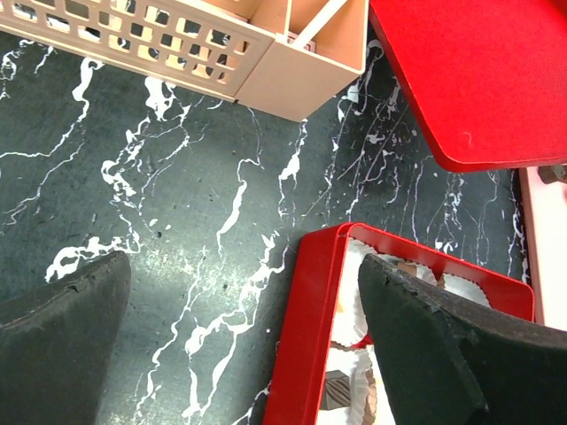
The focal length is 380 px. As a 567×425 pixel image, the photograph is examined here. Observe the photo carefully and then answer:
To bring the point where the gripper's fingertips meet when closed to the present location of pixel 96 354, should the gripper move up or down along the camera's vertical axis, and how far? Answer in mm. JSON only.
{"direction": "down", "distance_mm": 24}

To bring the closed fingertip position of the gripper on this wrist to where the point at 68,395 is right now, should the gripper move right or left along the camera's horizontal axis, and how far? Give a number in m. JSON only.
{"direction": "left", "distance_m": 0.040}

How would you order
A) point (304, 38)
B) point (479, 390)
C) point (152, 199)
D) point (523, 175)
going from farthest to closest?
point (523, 175) > point (304, 38) > point (152, 199) > point (479, 390)

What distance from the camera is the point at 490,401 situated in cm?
7.2

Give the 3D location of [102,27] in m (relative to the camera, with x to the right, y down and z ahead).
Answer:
(-0.122, -0.125, 0.247)

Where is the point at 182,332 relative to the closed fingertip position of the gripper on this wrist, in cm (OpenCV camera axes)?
(-5.8, 6.8, 12.3)

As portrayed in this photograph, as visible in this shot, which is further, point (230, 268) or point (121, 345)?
point (230, 268)

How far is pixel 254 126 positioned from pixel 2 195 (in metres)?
0.20

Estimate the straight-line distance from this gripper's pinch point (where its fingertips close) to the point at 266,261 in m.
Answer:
0.16

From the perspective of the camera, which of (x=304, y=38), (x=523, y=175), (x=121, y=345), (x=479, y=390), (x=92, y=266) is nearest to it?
(x=479, y=390)

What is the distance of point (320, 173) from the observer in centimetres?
35.0

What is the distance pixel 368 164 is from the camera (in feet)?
1.23

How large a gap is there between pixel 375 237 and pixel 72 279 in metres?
0.24

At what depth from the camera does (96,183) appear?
0.862 ft

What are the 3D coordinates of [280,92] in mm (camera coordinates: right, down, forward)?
(-3, -95, 305)

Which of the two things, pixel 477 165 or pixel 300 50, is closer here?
pixel 300 50

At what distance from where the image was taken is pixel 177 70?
289 mm

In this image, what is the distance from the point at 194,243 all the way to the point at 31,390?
0.21 m

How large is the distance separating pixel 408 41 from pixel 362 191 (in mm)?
138

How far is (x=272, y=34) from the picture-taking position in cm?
24.4

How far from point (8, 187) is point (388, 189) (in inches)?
12.51

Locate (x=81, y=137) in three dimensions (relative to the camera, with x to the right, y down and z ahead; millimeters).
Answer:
(-146, -54, 264)

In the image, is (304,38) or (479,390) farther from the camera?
(304,38)

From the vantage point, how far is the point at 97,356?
11.2 centimetres

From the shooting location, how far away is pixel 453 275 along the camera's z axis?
371 mm

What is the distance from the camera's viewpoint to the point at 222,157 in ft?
1.02

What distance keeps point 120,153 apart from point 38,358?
0.22m
